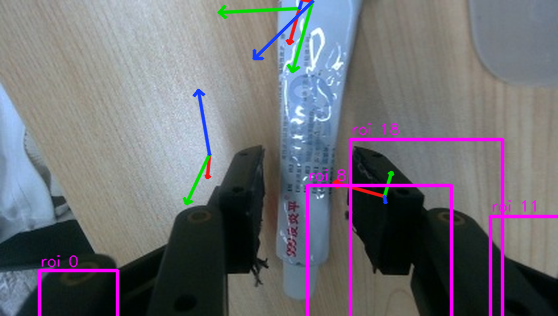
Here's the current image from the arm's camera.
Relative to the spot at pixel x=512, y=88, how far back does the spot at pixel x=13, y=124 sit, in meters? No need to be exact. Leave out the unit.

0.04

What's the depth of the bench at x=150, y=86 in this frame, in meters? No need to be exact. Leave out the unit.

0.11

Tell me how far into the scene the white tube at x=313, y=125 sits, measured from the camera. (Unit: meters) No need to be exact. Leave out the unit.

0.10

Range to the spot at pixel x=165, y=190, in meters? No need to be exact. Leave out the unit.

0.12

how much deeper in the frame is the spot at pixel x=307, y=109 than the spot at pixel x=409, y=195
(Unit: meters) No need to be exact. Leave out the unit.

0.03

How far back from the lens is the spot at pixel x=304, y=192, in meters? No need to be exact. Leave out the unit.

0.11

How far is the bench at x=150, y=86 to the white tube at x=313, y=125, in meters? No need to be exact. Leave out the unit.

0.06

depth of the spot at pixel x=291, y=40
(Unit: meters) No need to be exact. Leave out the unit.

0.10

